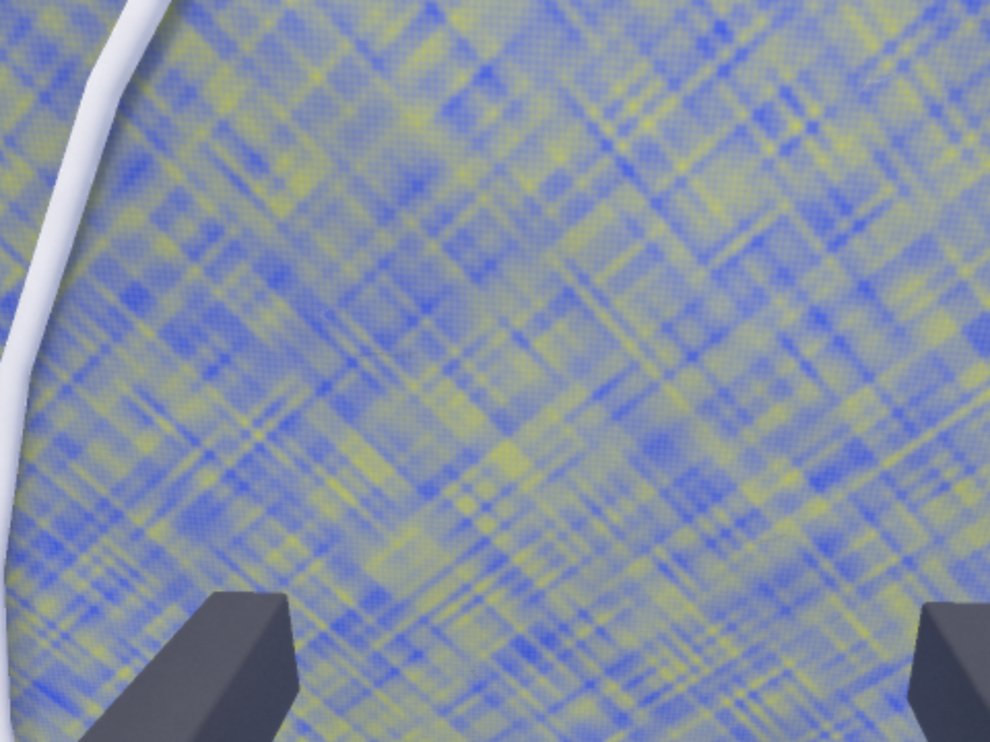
**If we only count the gripper's forward direction, how far is the spot at pixel 811,345 from the fingertips?**
4.7 cm

**Need the left-right offset of the spot at pixel 553,310 wrt the fingertips.**
Left 0.9 cm

**Would the tool's pointing direction hit within 2 cm of the spot at pixel 811,345? Write 1 for yes and 0 for no.**
0

